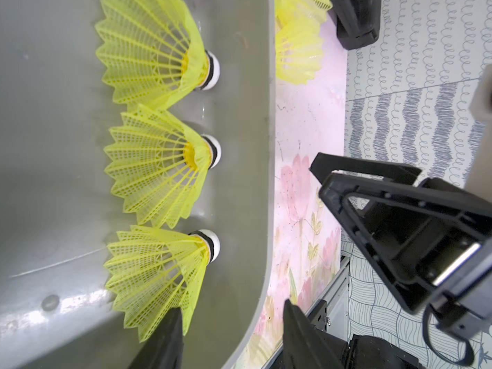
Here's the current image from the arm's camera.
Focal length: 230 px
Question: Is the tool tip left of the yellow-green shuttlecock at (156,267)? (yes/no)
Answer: no

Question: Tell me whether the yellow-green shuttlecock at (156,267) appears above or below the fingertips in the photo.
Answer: above

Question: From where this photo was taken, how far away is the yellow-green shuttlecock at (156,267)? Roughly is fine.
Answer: around 6 in

